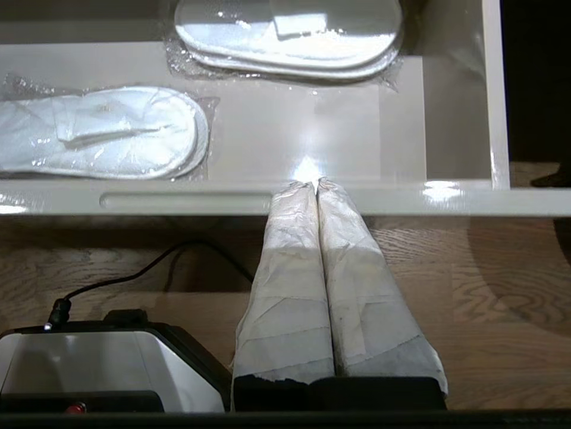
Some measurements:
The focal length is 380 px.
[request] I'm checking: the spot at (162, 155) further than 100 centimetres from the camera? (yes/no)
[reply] No
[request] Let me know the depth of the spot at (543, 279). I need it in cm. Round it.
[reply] 85 centimetres, roughly.
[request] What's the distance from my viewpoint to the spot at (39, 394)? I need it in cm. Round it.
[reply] About 60 centimetres.
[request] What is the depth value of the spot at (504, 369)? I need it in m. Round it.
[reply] 0.84 metres, roughly.
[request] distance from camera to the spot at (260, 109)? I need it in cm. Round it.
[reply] 47 centimetres.
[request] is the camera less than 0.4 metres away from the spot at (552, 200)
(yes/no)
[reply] Yes
